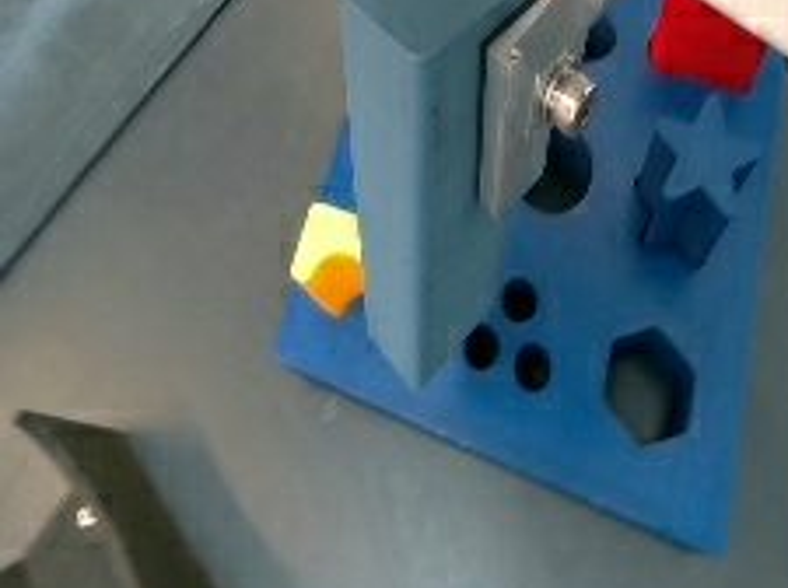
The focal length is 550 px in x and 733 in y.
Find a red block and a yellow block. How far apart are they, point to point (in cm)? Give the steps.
Red block: at (691, 40), depth ≈ 27.5 cm
Yellow block: at (327, 267), depth ≈ 25.5 cm
Difference across the image ≈ 19.9 cm
Depth difference = 27.5 - 25.5 = 2.0 cm
Total distance = √(difference across the image² + depth difference²) = √(19.9² + 2.0²) = 20.0 cm
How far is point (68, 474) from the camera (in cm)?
28.2
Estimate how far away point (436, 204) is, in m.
0.130
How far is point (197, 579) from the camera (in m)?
0.306
